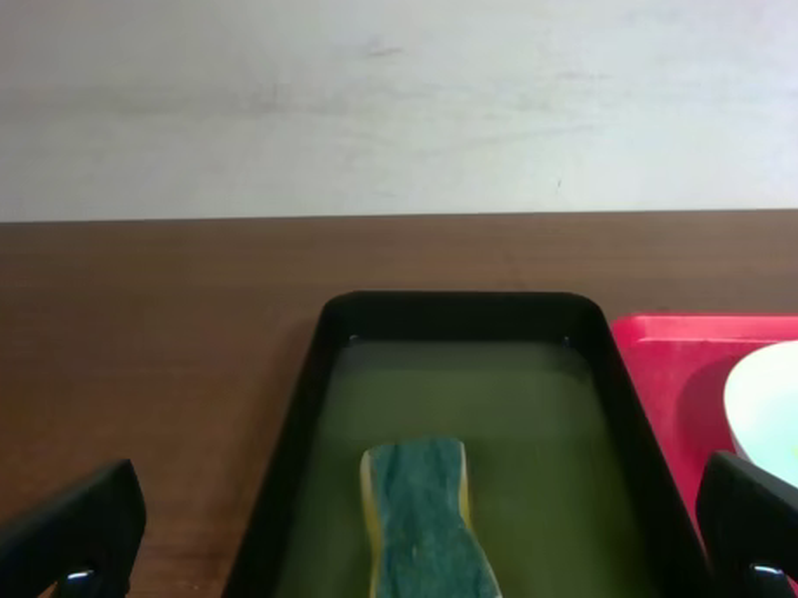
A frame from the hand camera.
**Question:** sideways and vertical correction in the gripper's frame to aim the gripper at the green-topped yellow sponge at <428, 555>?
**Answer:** 0.2 centimetres right, 13.3 centimetres down

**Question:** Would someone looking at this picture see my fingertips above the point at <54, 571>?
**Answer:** yes

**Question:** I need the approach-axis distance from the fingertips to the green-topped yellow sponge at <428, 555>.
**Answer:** 9.1 centimetres

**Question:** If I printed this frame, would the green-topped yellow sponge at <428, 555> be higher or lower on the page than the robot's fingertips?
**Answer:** lower

